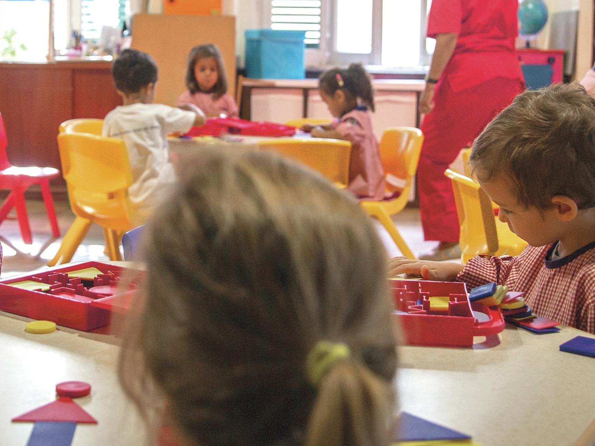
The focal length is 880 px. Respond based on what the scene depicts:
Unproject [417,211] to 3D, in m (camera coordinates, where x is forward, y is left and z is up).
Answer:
(6.13, -0.81, 0.09)

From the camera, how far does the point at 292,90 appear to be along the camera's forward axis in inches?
238

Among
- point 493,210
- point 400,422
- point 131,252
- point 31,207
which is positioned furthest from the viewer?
point 31,207

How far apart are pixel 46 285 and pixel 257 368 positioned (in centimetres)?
81

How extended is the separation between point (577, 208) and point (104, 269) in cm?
76

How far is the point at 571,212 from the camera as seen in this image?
140cm

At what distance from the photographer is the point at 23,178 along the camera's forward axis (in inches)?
164

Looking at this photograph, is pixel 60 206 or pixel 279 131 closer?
pixel 279 131

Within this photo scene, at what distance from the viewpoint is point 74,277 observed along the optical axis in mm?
1375

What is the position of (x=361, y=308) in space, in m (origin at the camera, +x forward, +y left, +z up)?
(0.61, -0.04, -0.06)

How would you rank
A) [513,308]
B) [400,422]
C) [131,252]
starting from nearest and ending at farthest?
1. [400,422]
2. [513,308]
3. [131,252]

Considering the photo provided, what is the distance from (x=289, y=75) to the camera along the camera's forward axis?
616 cm

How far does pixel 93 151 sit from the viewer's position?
3452 mm

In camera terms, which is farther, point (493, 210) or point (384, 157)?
point (384, 157)

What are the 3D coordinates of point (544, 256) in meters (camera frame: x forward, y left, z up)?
(1.51, -0.41, -0.05)

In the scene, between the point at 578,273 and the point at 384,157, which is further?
the point at 384,157

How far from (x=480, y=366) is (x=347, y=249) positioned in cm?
58

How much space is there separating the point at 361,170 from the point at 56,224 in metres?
1.81

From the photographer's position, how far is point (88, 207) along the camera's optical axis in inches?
139

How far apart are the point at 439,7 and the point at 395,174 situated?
0.83 m

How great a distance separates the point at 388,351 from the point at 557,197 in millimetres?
845

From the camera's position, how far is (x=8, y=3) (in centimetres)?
659

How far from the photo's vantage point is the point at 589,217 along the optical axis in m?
1.43
